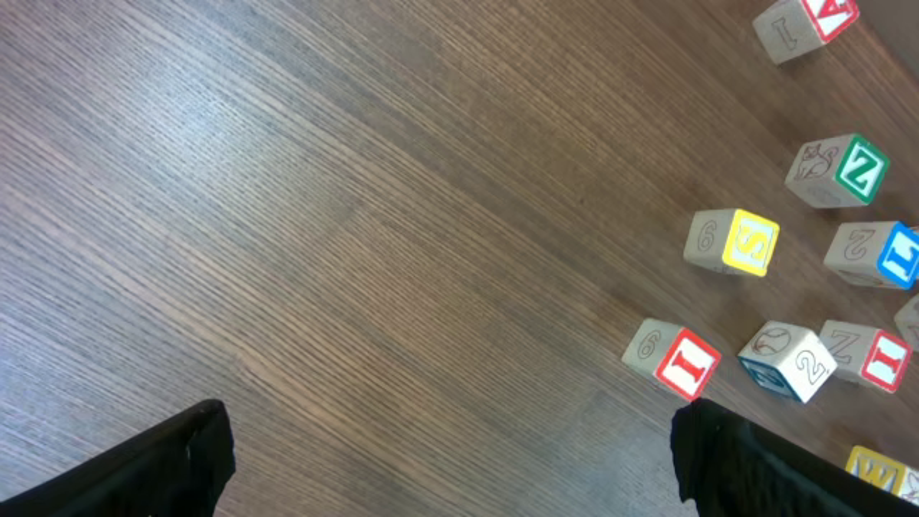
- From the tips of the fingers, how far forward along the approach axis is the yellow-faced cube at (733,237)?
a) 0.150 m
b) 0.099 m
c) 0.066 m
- a)
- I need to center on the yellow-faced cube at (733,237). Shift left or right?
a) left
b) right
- b)
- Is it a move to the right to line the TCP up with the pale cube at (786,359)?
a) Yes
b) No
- a)
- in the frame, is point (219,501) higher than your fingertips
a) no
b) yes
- a)
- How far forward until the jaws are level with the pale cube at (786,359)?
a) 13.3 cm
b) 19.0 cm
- a)
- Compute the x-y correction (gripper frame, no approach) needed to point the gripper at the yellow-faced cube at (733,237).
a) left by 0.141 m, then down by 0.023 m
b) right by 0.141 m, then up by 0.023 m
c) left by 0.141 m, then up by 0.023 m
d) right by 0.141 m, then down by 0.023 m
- d)
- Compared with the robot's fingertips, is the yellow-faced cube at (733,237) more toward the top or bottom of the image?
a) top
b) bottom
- a)
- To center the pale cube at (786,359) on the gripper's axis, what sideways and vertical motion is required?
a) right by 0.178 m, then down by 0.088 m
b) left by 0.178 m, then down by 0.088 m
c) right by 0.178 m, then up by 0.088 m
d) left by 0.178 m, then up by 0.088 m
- a)
